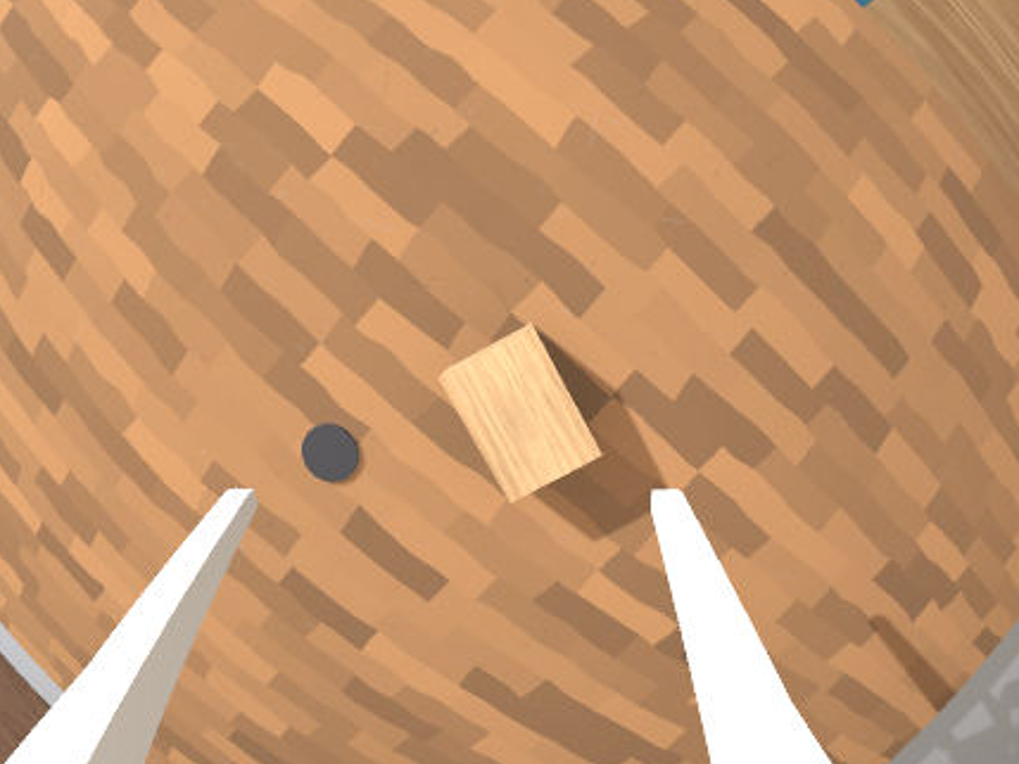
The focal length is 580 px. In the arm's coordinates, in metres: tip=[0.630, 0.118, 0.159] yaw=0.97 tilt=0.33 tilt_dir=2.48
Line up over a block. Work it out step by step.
Block: at (519, 414)
Spot straight below the gripper: (474, 417)
Error right in the picture ~ 0.015 m
Error up in the picture ~ 0.001 m
Picture right, in the arm's axes = (cos(yaw), sin(yaw)) = (cos(0.97), sin(0.97)) = (0.565, 0.825)
Picture up, in the arm's axes = (-sin(yaw), cos(yaw)) = (-0.825, 0.565)
Move = error right * picture right + error up * picture up = 0.015 * (0.565, 0.825) + 0.001 * (-0.825, 0.565) = (0.008, 0.013) m
Target = tip + move = (0.630, 0.118) + (0.008, 0.013) = (0.638, 0.131) m
Distance to move = sqrt(0.008**2 + 0.013**2) = 0.015 m
Already lined up (within 0.02 m)? 0.015 < 0.02, so yes
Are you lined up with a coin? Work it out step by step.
Coin: at (328, 451)
Spot straight below the gripper: (474, 417)
Error right in the picture ~ -0.061 m
Error up in the picture ~ -0.019 m
Picture right, in the arm's axes = (cos(yaw), sin(yaw)) = (cos(0.97), sin(0.97)) = (0.565, 0.825)
Picture up, in the arm's axes = (-sin(yaw), cos(yaw)) = (-0.825, 0.565)
Move = error right * picture right + error up * picture up = -0.061 * (0.565, 0.825) + (-0.019) * (-0.825, 0.565) = (-0.019, -0.061) m
Target = tip + move = (0.630, 0.118) + (-0.019, -0.061) = (0.611, 0.057) m
Distance to move = sqrt((-0.019)**2 + (-0.061)**2) = 0.064 m
Lined up (within 0.02 m)? 0.064 >= 0.02, so no
